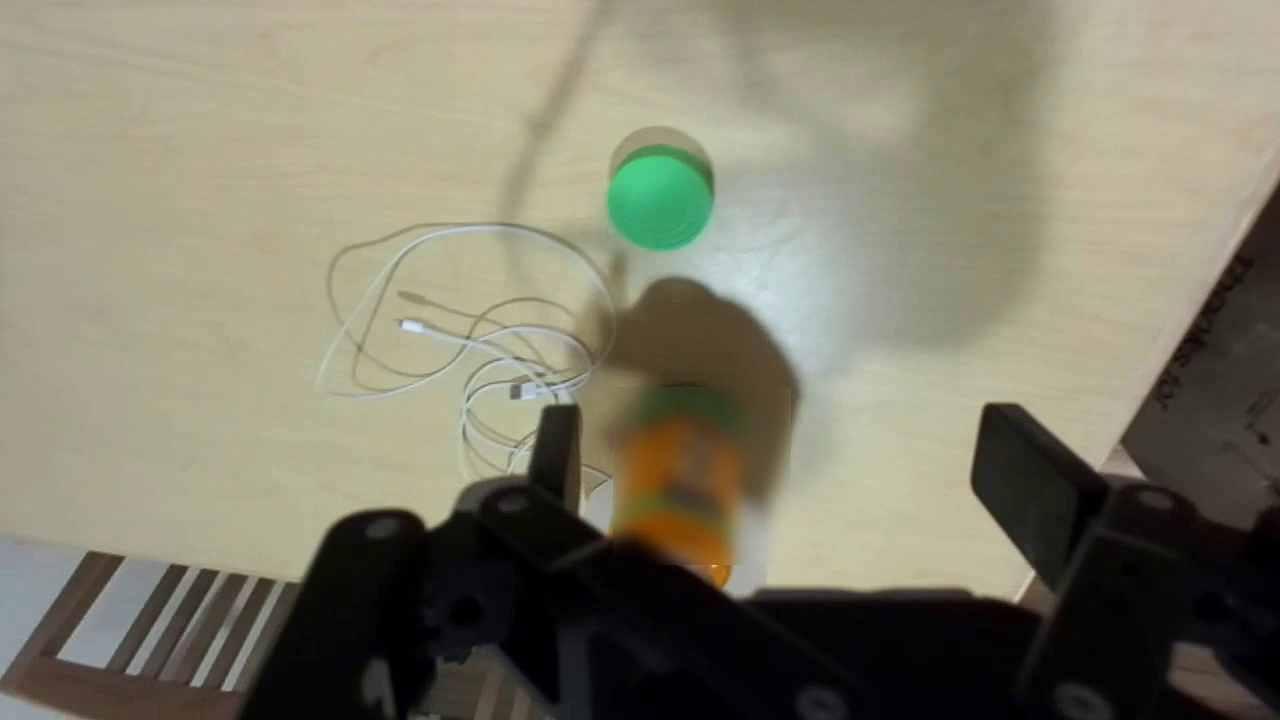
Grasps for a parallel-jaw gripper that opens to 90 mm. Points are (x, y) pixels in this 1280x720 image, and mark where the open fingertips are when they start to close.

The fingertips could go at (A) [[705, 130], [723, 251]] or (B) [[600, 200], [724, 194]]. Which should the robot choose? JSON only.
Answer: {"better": "B", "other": "slips"}

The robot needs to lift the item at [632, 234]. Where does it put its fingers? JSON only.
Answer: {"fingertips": [[596, 176], [725, 212]]}

